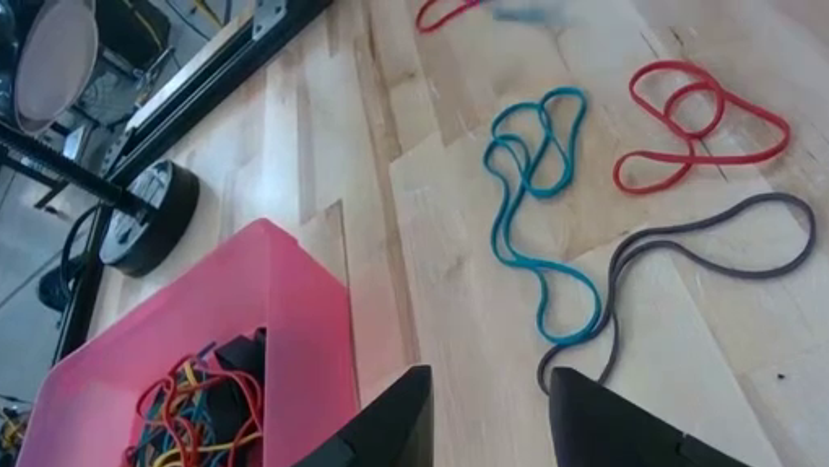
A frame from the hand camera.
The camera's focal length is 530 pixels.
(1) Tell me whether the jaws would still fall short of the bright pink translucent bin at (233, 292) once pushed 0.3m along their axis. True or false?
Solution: false
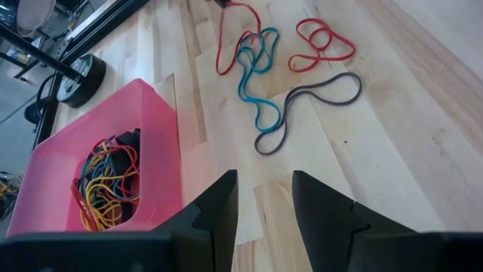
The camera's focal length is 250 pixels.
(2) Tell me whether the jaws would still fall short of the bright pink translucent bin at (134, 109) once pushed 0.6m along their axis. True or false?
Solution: false
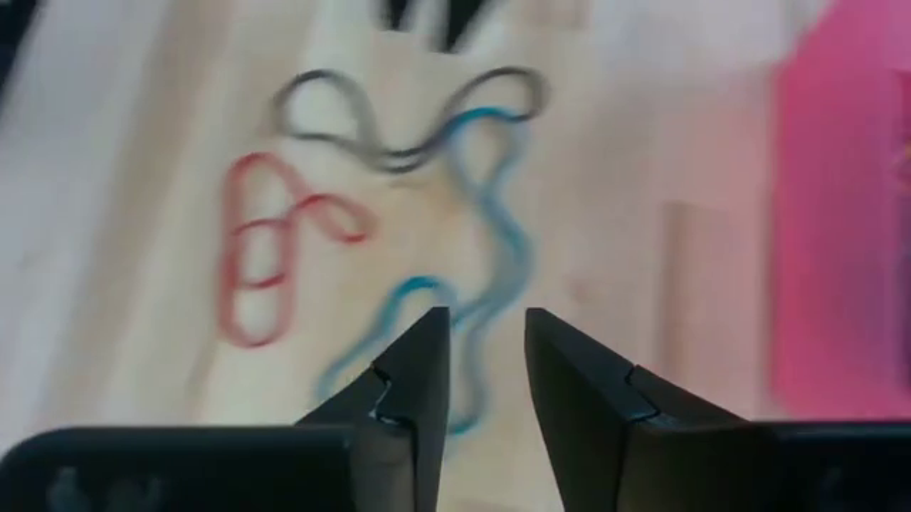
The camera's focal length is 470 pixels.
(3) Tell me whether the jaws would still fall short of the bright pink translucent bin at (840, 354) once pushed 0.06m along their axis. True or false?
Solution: false
